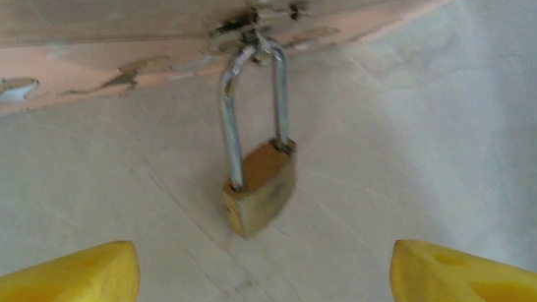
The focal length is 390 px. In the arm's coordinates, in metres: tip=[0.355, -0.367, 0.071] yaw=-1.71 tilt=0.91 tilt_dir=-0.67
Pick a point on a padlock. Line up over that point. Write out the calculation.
Padlock: at (259, 188)
Going straight down, the gripper lands at: (187, 254)
Error right in the image ≈ 0.012 m
Error up in the image ≈ 0.021 m
Image right, in the arm's axes = (cos(yaw), sin(yaw)) = (cos(-1.71), sin(-1.71)) = (-0.139, -0.990)
Image up, in the arm's axes = (-sin(yaw), cos(yaw)) = (0.990, -0.139)
Move = error right × image right + error up × image up = 0.012 × (-0.139, -0.990) + 0.021 × (0.990, -0.139) = (0.019, -0.015) m
Goal = tip + move = (0.355, -0.367) + (0.019, -0.015) = (0.374, -0.382) m
Length of the move = √(0.019² + (-0.015)²) = 0.024 m
Already lined up (within 0.02 m)? 0.024 ≥ 0.02, so no
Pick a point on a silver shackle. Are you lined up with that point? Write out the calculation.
Silver shackle: at (250, 51)
Going straight down, the gripper lands at: (187, 254)
Error right in the image ≈ -0.011 m (as if seen from straight overhead; perspective puts the point's pixel right of the landing spot)
Error up in the image ≈ 0.049 m
Image right, in the arm's axes = (cos(yaw), sin(yaw)) = (cos(-1.71), sin(-1.71)) = (-0.139, -0.990)
Image up, in the arm's axes = (-sin(yaw), cos(yaw)) = (0.990, -0.139)
Move = error right × image right + error up × image up = -0.011 × (-0.139, -0.990) + 0.049 × (0.990, -0.139) = (0.050, 0.004) m
Goal = tip + move = (0.355, -0.367) + (0.050, 0.004) = (0.405, -0.363) m
Length of the move = √(0.050² + 0.004²) = 0.050 m
Lined up (within 0.02 m)? 0.050 ≥ 0.02, so no
